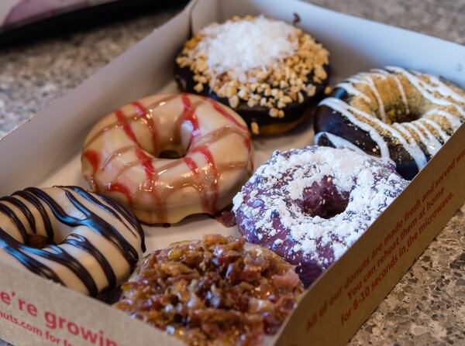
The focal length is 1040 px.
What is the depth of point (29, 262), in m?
0.482
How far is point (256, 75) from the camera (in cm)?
60.0
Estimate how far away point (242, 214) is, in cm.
52.4
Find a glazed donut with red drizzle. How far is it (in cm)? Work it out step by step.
Location: (169, 157)
Edges: (82, 160), (251, 152)
Span in the image = √((251 − 82)² + (160 − 152)²) = 169 px
True span ≈ 9.1 cm
Distance = focal length × true span ÷ span in the image = 1040 × 9.1 ÷ 169 = 56.0 cm
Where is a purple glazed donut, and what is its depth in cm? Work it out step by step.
Location: (314, 203)
Edges: (239, 230), (399, 176)
Span in the image = √((399 − 239)² + (230 − 176)²) = 169 px
True span ≈ 8.5 cm
Distance = focal length × true span ÷ span in the image = 1040 × 8.5 ÷ 169 = 52.3 cm
